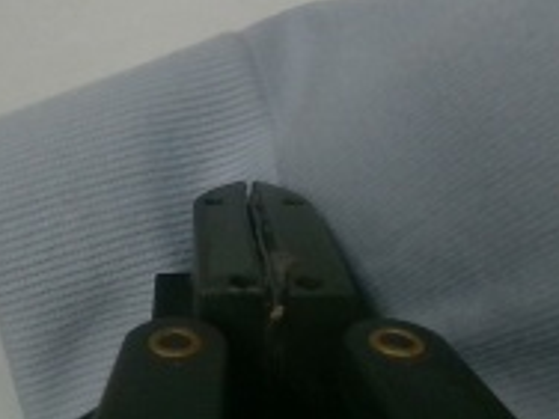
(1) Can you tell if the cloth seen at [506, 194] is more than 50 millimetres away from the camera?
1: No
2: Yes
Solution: 2: Yes
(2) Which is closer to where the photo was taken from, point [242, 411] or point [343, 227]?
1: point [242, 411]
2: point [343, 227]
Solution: 1: point [242, 411]
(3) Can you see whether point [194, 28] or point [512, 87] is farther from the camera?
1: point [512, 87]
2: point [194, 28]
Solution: 2: point [194, 28]
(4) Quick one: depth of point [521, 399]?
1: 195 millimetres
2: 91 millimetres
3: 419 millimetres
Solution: 2: 91 millimetres
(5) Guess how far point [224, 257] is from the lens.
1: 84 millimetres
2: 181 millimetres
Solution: 1: 84 millimetres
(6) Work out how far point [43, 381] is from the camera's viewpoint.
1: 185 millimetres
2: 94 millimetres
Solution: 2: 94 millimetres
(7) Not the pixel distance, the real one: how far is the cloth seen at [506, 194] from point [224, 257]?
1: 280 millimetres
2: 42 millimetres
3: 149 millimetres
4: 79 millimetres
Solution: 2: 42 millimetres
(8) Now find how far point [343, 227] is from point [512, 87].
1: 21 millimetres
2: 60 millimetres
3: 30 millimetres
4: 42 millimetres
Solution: 4: 42 millimetres
